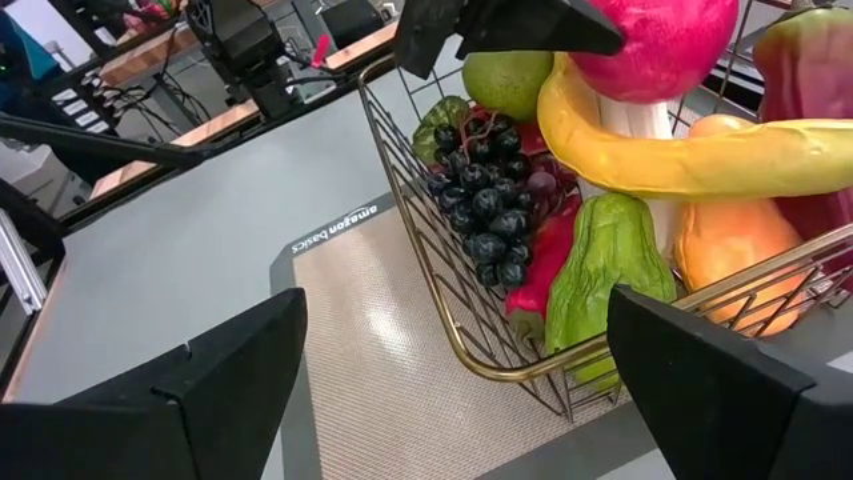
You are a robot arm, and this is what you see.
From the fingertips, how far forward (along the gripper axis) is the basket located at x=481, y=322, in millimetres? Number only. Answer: 152
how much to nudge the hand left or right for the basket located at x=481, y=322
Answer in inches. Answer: 1.1 right
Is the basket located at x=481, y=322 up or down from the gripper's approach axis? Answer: down
